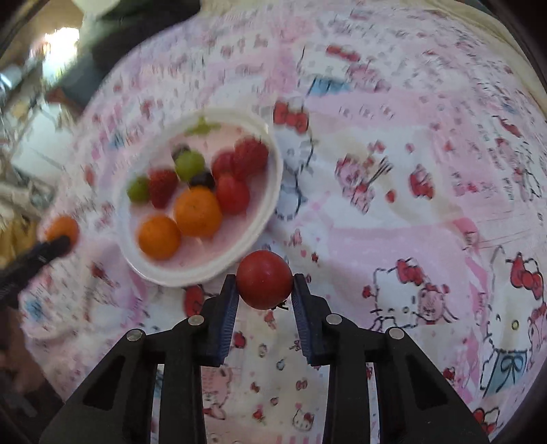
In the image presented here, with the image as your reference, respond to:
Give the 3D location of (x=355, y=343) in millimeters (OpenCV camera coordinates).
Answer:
(31, 40, 60)

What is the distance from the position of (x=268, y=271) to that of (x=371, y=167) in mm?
126

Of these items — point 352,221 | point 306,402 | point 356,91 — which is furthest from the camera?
point 356,91

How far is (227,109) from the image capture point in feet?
0.686

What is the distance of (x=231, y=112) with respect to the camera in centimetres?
20.8

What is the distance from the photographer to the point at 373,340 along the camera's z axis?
0.211 feet

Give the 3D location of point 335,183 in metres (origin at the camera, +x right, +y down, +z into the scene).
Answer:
(0.061, -0.037, 0.171)

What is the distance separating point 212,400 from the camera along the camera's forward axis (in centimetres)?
12.8

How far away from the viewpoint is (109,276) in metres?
0.204

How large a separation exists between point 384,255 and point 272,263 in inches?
3.43

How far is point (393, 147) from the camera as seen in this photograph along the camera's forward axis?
15.2 cm

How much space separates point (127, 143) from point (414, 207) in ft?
1.197

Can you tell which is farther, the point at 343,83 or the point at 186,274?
the point at 343,83

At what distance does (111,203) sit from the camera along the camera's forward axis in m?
0.247

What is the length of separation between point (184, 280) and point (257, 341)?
76 millimetres

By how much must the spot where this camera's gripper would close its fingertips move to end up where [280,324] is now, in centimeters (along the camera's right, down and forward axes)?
(1.1, 3.8, 2.0)

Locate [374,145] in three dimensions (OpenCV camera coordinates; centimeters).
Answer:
(9.7, -7.2, 15.8)

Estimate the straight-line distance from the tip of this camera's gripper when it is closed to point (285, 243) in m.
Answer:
0.046

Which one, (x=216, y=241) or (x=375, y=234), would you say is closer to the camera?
(x=375, y=234)

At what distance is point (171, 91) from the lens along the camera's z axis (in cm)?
28.0

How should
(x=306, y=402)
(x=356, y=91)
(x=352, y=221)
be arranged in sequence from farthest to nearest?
(x=356, y=91) → (x=352, y=221) → (x=306, y=402)

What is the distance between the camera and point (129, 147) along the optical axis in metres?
0.250

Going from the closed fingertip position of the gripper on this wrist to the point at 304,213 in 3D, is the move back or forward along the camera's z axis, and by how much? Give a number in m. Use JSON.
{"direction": "forward", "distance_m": 0.040}

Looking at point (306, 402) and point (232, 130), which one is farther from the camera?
point (232, 130)

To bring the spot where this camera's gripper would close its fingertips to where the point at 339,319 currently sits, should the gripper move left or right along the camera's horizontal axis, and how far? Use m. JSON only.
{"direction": "right", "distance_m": 0.029}

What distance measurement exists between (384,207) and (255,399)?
18.3 cm

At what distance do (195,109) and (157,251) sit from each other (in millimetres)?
191
